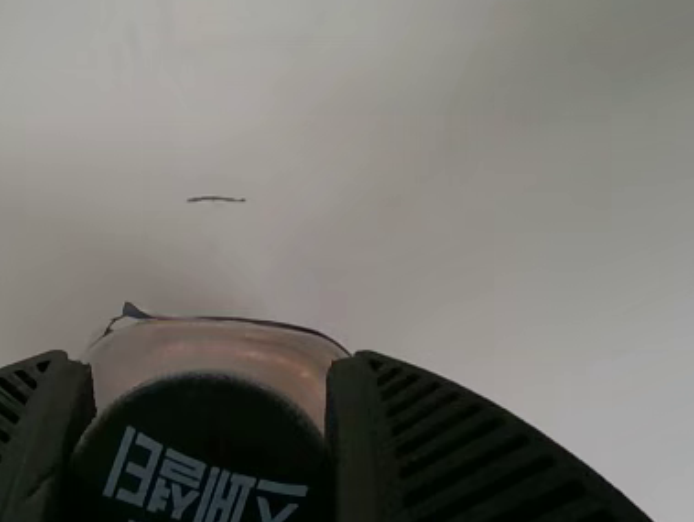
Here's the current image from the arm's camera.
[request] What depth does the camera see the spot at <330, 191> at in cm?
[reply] About 29.8 cm.
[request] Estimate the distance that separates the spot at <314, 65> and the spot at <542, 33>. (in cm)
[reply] About 10.3 cm.
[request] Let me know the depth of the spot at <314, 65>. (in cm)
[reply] About 30.9 cm.
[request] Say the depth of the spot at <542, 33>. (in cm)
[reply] About 33.1 cm.
